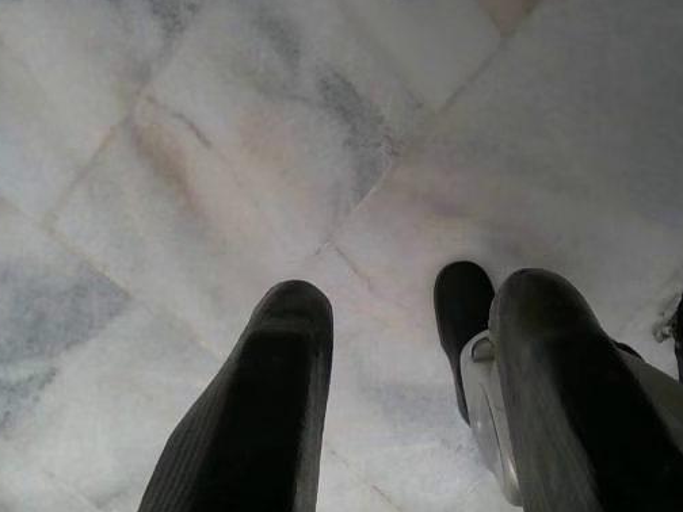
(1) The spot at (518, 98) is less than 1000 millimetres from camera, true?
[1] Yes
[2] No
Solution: 1
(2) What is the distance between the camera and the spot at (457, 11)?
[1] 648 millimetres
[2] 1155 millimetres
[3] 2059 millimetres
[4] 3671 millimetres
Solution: 1
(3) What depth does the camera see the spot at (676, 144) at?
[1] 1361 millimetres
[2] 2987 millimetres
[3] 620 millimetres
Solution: 3
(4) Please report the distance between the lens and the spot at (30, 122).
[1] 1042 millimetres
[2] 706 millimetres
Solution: 2
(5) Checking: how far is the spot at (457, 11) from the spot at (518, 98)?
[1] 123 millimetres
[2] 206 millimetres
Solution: 1
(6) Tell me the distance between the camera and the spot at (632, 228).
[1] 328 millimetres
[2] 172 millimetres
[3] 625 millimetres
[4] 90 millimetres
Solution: 3
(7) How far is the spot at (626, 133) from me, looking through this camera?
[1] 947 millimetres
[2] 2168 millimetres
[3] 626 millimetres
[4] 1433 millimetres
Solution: 3
